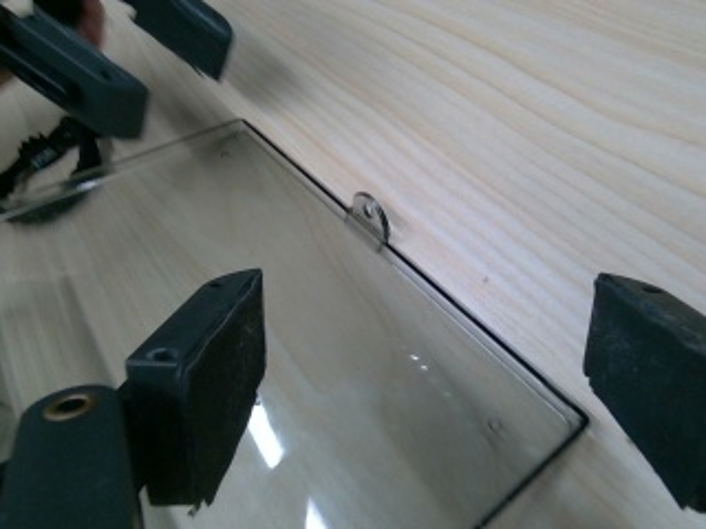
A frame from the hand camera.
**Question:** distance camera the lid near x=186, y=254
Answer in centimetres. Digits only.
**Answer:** 18.9

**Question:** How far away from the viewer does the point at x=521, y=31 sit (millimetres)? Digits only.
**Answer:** 201

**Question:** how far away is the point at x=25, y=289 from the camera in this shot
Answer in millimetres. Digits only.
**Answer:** 206

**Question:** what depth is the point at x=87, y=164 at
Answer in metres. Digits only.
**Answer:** 0.239

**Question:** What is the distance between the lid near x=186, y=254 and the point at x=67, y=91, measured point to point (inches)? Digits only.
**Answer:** 2.6

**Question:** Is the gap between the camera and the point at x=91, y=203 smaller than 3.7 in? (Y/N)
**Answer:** N

